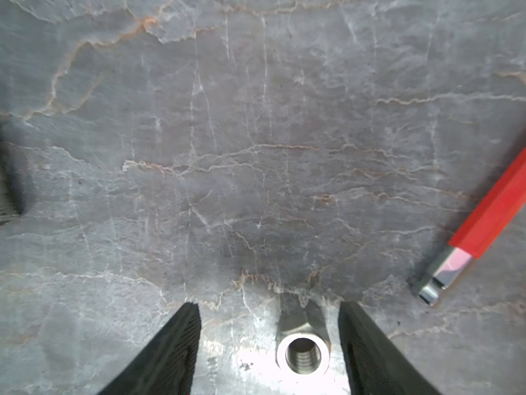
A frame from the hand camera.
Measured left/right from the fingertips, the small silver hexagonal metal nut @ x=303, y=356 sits 0.018 m to the right.
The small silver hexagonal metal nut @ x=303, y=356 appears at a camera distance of 0.103 m.
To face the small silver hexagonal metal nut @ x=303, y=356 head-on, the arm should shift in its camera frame down.
